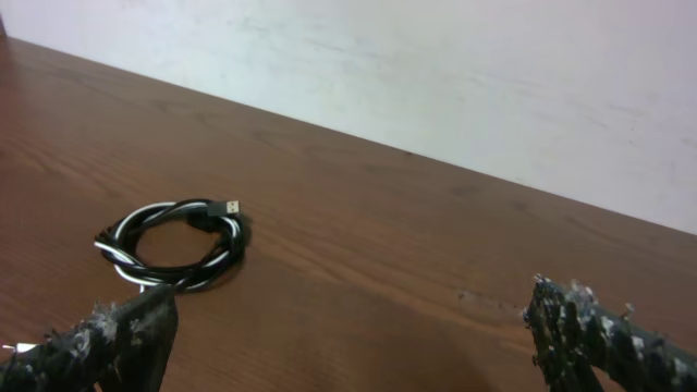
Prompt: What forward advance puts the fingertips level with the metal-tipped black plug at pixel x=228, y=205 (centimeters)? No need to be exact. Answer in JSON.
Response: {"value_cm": 25}

